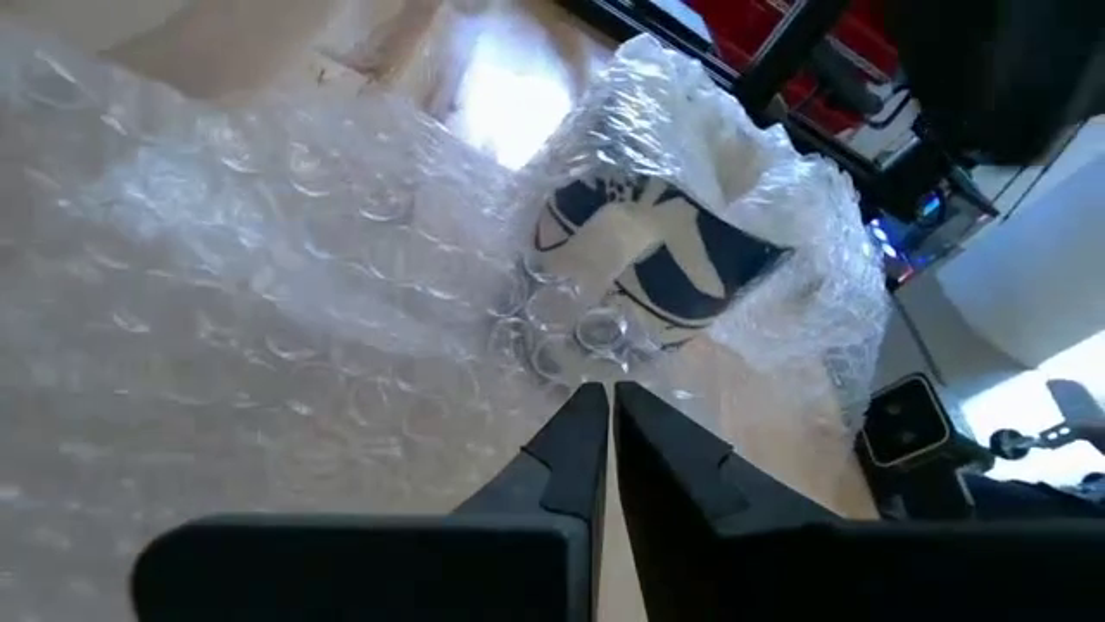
From the bubble wrap sheet at (x=266, y=287) to the mug at (x=653, y=258) it is fourteen centimetres.
The length of the mug at (x=653, y=258) is about seven centimetres.
